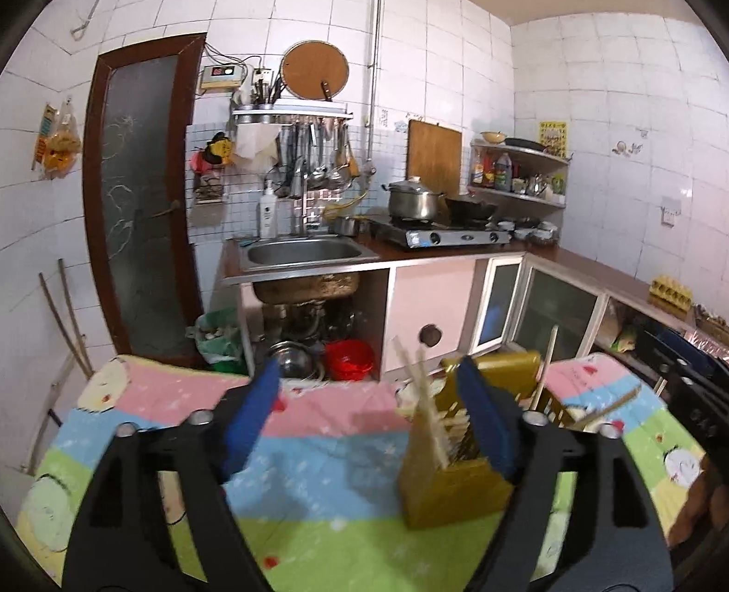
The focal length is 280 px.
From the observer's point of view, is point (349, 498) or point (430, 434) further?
point (349, 498)

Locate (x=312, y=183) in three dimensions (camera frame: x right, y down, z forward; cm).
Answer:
(-24.7, -53.5, 127.2)

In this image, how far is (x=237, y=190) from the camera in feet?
3.990

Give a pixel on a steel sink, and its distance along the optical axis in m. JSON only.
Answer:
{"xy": [302, 253], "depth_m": 1.142}

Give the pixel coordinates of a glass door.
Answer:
(141, 202)

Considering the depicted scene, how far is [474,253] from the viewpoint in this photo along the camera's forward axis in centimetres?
126.7

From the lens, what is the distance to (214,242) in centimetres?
126.8

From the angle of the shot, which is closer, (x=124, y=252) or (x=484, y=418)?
(x=484, y=418)

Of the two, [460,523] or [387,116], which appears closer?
[460,523]

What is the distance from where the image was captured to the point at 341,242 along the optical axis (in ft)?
4.237

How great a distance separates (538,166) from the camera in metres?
1.614

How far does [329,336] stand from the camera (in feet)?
4.839

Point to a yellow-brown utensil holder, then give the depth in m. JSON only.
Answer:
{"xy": [452, 484], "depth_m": 0.177}

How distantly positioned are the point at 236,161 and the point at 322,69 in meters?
0.668

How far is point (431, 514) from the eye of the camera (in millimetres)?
198

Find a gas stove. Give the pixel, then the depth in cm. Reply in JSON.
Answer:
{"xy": [441, 235], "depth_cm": 121.9}

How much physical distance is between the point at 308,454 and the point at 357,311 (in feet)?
3.614

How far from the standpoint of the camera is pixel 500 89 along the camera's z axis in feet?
5.300

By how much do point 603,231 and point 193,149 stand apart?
2.432m

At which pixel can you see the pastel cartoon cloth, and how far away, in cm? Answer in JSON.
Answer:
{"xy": [321, 479], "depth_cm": 26.6}

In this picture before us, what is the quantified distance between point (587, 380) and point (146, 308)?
5.938 ft

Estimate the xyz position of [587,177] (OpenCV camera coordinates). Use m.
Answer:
(1.518, -0.793, 1.376)
